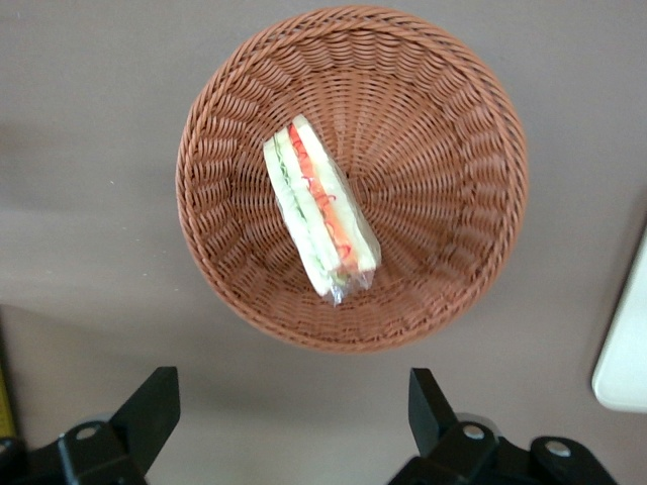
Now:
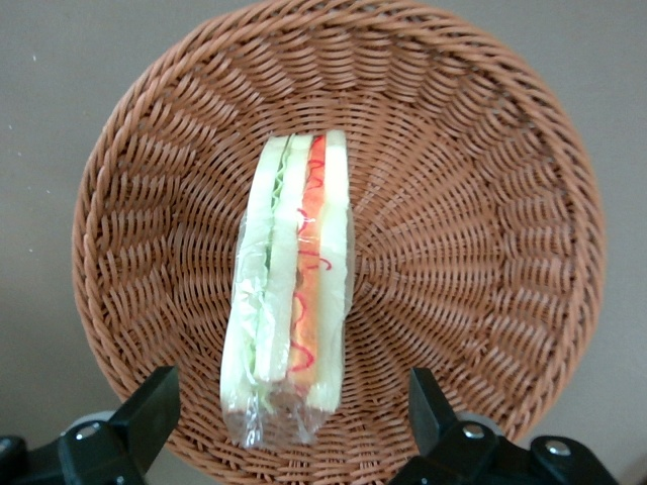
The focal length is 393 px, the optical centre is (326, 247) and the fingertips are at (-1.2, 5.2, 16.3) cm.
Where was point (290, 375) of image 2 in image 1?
[343, 261]
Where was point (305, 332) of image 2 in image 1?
[340, 238]
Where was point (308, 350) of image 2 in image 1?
[345, 245]
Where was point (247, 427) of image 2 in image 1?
[335, 295]
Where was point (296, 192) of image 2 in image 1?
[296, 168]
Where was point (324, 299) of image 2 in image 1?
[340, 216]
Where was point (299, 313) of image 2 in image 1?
[332, 230]
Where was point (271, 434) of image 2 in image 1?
[347, 291]
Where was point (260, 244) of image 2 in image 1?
[293, 207]
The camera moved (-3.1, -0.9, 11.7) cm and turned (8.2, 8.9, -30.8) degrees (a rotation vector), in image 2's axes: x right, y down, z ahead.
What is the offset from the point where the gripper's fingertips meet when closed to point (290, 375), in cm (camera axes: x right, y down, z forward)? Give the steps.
Same point in image 1: (343, 261)
Lens distortion: small
Corrected for the turn = (343, 261) rotated by (-8.2, -8.9, 30.8) degrees = (259, 306)
Parallax in y = 306 - 375 = -69 px
Pixels from centre = 306 - 247 = 59 px
Depth = (focal length * move down - pixels from centre * move ahead) / parallax = (393 * (-0.9) - 59 * 11.7) / (-69) = (-353.7 - 690.3) / (-69) = -1044 / (-69) = 15.1 cm
Right of the camera = (x - centre x) * depth / focal length = (290 - 326) * 15.1 / 393 = -1.4 cm
Down from the camera = (y - centre y) * depth / focal length = (375 - 247) * 15.1 / 393 = 4.9 cm
From the fingertips = (right, down, depth) - fingertips = (-1.4, 4.9, 15.1) - (-1.2, 5.2, 16.3) = (-0.2, -0.3, -1.2) cm
Between the fingers? yes
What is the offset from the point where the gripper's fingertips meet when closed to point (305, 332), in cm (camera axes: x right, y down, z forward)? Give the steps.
Same point in image 1: (340, 238)
Lens distortion: small
Corrected for the turn = (340, 238) rotated by (-8.2, -8.9, 30.8) degrees = (269, 284)
Parallax in y = 284 - 332 = -48 px
Pixels from centre = 284 - 247 = 37 px
Depth = (focal length * move down - pixels from centre * move ahead) / parallax = (393 * (-0.9) - 37 * 11.7) / (-48) = (-353.7 - 432.9) / (-48) = -786.6 / (-48) = 16.4 cm
Right of the camera = (x - centre x) * depth / focal length = (305 - 326) * 16.4 / 393 = -0.9 cm
Down from the camera = (y - centre y) * depth / focal length = (332 - 247) * 16.4 / 393 = 3.5 cm
From the fingertips = (right, down, depth) - fingertips = (-0.9, 3.5, 16.4) - (-1.2, 5.2, 16.3) = (0.3, -1.7, 0.1) cm
Between the fingers? maybe
